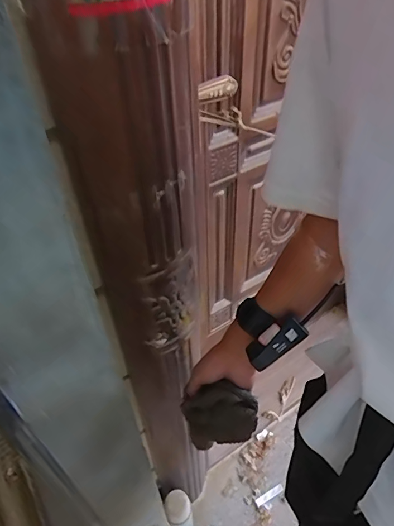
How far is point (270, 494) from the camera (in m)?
1.160
